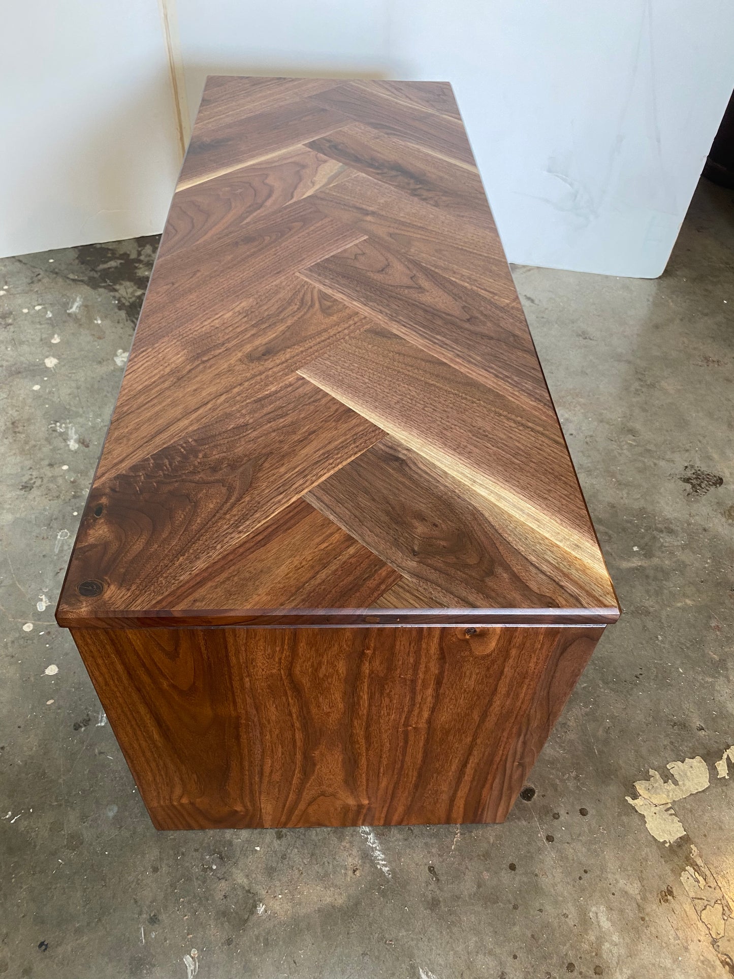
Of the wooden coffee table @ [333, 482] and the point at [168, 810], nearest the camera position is the wooden coffee table @ [333, 482].
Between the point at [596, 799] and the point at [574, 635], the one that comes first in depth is the point at [574, 635].
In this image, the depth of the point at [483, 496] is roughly 111.1 cm.
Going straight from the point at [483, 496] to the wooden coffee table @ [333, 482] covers 17.1 cm.
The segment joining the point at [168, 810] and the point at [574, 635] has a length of 61.2 cm.
